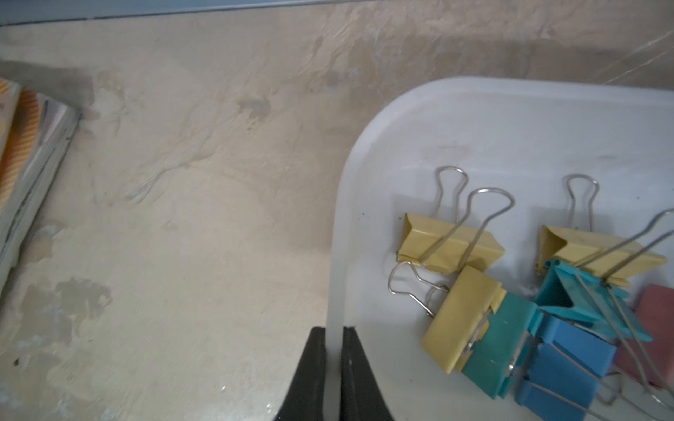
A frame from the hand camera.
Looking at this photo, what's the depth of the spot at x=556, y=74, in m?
about 0.161 m

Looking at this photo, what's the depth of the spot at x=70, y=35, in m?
about 0.173 m

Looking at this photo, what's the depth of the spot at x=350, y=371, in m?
about 0.071 m

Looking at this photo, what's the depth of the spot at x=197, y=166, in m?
about 0.162 m

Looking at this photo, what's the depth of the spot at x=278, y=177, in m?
about 0.160 m

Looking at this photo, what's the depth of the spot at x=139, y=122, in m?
about 0.166 m

